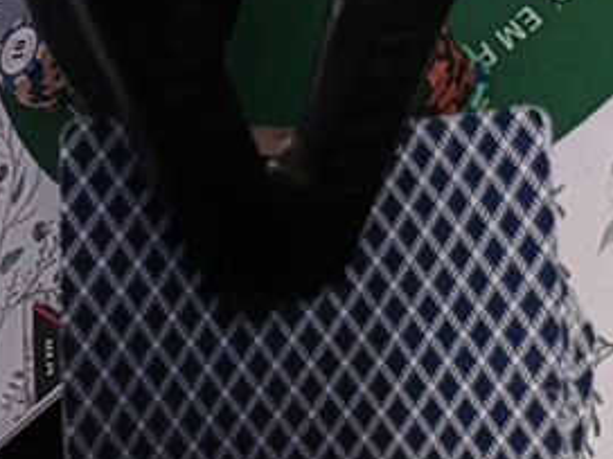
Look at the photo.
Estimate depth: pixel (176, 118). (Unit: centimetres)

7.1

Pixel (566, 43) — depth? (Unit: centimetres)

28.6

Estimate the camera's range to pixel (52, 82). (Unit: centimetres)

38.9

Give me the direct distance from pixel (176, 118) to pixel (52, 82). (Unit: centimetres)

34.7

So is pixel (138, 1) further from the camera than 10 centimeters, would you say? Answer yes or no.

No

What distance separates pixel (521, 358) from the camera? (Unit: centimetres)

8.0

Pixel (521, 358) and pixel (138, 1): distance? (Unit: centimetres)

5.3

